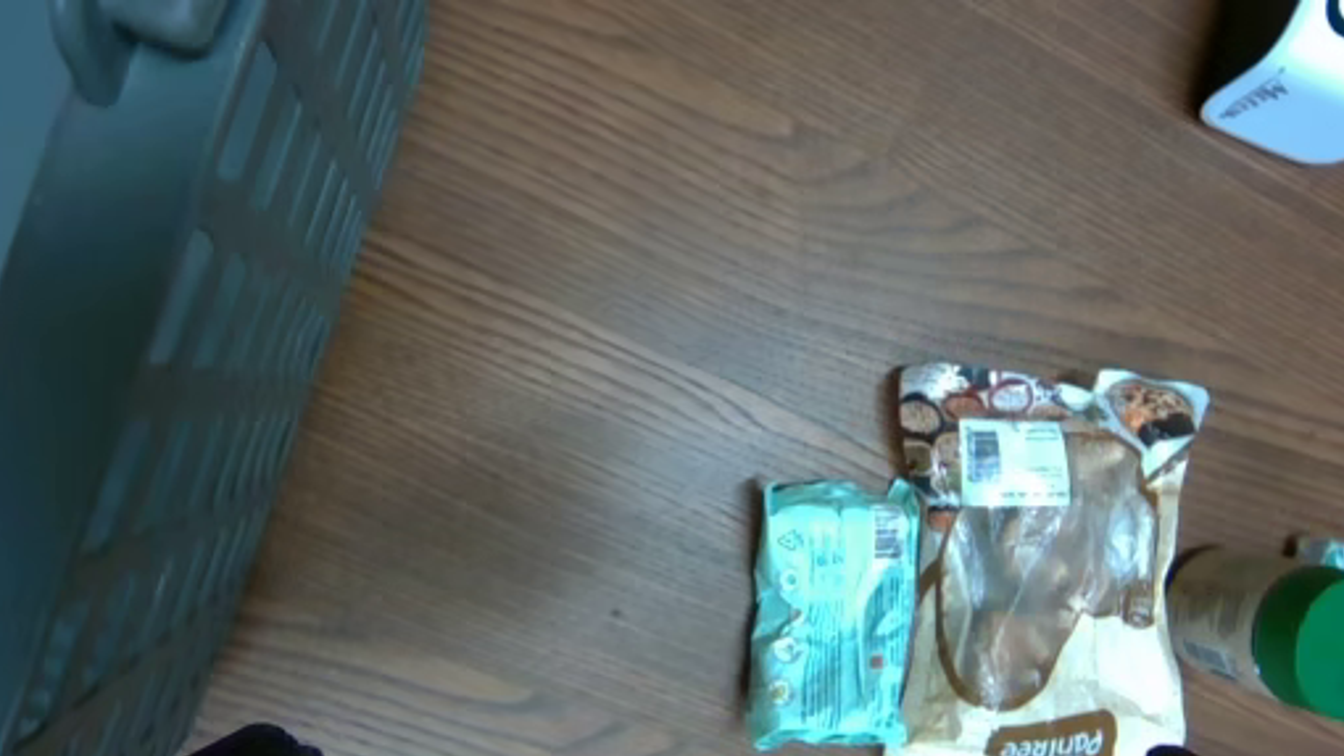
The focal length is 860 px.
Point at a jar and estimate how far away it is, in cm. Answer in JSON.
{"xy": [1295, 628], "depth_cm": 36.6}
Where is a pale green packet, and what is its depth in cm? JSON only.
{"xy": [839, 536], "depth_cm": 38.2}
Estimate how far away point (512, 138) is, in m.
0.367
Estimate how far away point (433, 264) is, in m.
0.364
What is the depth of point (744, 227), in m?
0.390
